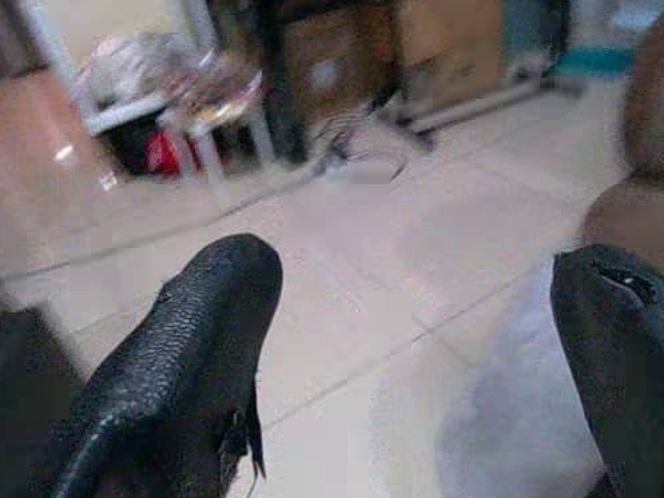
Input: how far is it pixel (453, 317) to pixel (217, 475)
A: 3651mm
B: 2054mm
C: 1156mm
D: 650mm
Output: C: 1156mm
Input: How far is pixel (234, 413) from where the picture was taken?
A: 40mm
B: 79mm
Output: B: 79mm
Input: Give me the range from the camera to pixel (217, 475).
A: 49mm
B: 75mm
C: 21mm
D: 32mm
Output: B: 75mm
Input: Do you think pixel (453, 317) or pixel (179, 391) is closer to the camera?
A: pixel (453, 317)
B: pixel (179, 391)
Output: B: pixel (179, 391)
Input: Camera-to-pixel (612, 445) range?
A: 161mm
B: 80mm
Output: B: 80mm
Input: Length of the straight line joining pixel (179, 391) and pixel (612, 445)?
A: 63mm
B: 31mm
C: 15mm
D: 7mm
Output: A: 63mm
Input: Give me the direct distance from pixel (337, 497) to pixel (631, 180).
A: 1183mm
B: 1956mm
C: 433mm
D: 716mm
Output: D: 716mm
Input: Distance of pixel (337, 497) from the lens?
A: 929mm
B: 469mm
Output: A: 929mm
